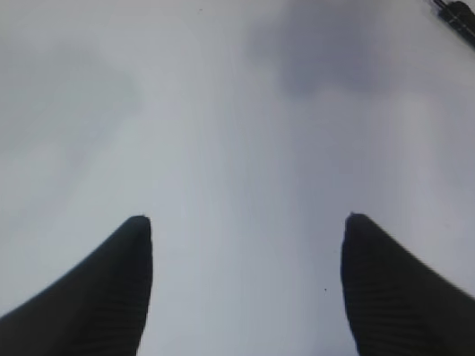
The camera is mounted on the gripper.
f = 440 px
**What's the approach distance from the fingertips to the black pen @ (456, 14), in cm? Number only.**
19.1

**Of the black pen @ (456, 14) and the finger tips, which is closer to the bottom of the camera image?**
the finger tips

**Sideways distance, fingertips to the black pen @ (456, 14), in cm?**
right: 13.5

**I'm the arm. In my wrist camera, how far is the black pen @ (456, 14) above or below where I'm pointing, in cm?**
up: 4.0

